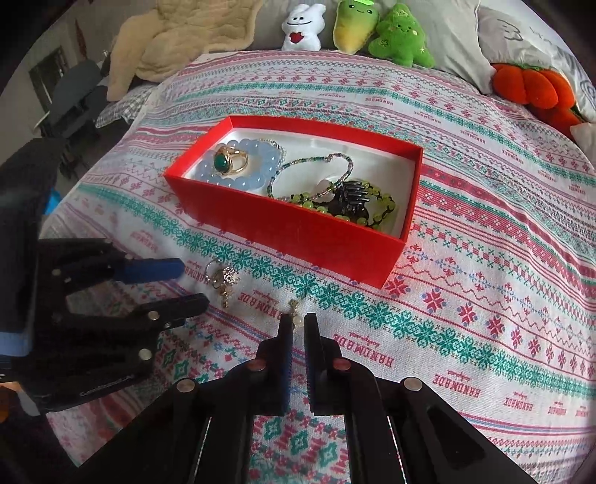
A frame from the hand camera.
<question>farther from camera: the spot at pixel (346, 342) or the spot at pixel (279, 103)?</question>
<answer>spot at pixel (279, 103)</answer>
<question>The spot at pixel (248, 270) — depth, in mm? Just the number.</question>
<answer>166</answer>
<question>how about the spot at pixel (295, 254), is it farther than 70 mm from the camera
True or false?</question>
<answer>True</answer>
